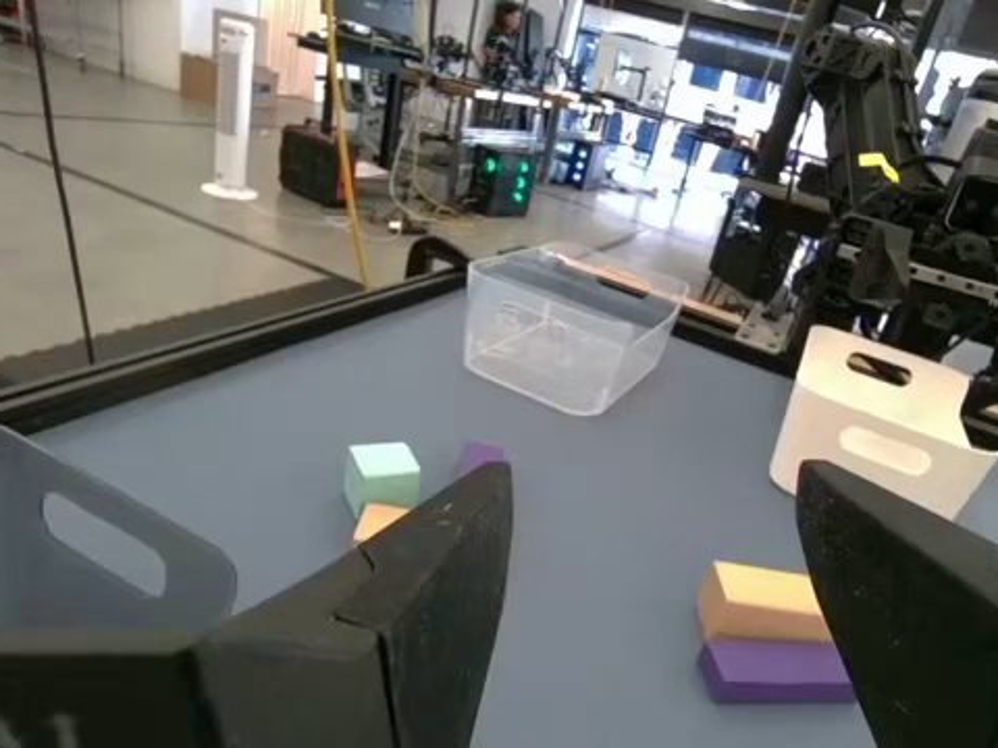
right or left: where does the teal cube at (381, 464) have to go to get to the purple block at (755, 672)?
right
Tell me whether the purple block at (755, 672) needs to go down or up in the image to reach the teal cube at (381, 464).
up
